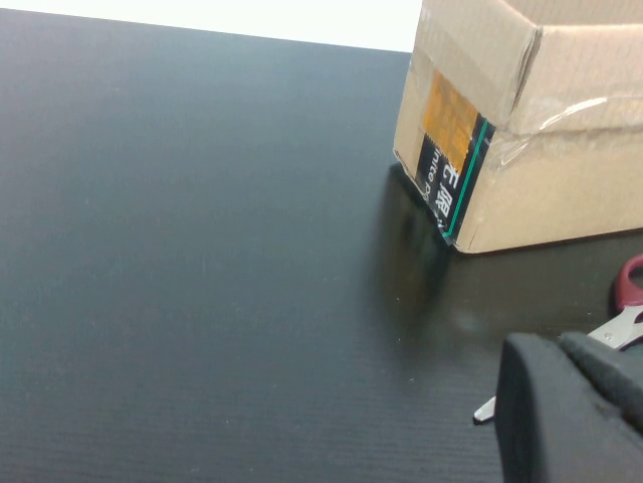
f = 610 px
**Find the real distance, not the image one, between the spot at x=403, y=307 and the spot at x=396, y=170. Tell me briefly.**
Straight line: 12.9 centimetres.

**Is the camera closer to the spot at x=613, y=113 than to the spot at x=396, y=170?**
yes

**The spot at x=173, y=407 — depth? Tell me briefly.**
About 25.2 centimetres.

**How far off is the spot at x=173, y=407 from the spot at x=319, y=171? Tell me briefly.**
19.8 centimetres or so.

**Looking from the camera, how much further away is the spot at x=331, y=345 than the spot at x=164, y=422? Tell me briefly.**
Around 4.0 centimetres, I think.

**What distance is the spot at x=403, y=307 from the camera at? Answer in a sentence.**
I'd say 31.1 centimetres.

